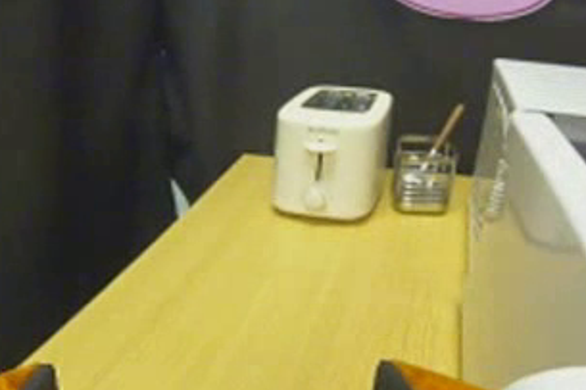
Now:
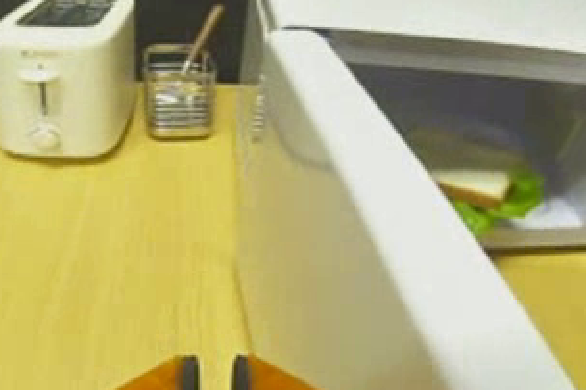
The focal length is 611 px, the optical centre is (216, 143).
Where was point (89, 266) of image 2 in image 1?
[345, 296]
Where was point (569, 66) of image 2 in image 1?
out of view
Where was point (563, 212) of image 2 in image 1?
out of view
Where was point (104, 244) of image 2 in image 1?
[358, 283]
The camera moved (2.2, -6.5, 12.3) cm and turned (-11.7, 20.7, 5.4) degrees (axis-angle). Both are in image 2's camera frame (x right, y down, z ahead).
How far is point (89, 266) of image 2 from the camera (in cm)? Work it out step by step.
Match in image 1: (345, 296)
Lens distortion: too large to triangulate
Depth ≈ 46.0 cm
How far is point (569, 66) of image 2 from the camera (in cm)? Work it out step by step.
Match in image 1: out of view, so can't triangulate
Depth ≈ 35.6 cm
